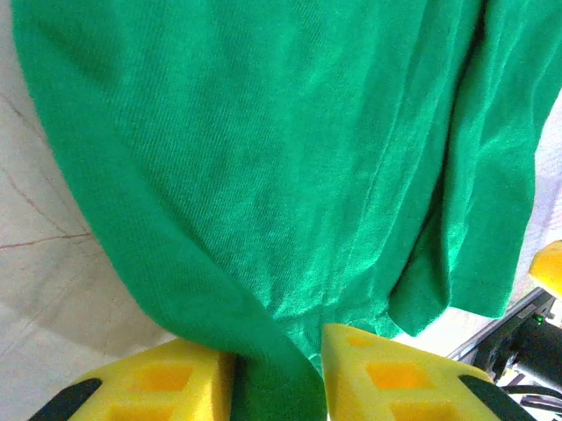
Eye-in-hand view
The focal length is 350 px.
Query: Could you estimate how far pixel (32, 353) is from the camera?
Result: Roughly 75 mm.
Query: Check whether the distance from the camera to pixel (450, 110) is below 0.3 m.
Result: yep
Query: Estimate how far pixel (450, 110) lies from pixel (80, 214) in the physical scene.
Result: 137 mm
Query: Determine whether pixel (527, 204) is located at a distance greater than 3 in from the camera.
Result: yep
